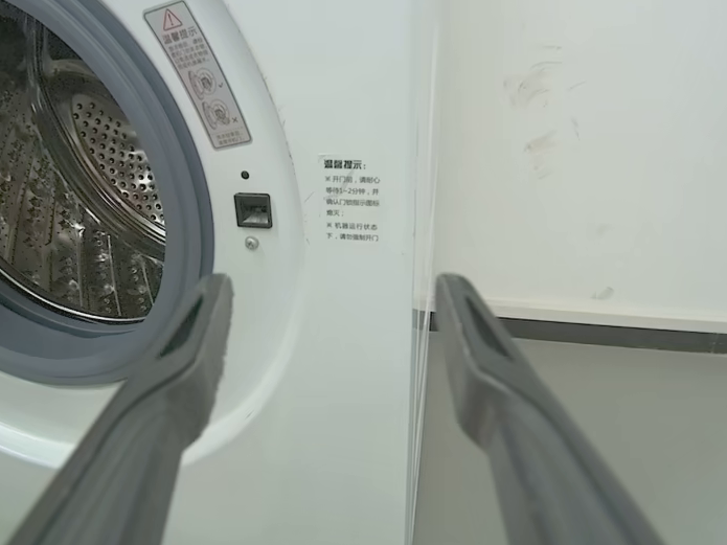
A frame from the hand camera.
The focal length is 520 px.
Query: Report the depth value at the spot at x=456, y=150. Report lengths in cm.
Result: 85.3 centimeters
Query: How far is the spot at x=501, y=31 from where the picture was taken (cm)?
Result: 76.0 centimeters
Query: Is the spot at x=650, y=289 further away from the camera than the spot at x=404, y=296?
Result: Yes
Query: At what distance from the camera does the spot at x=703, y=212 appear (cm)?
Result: 82.1 centimeters
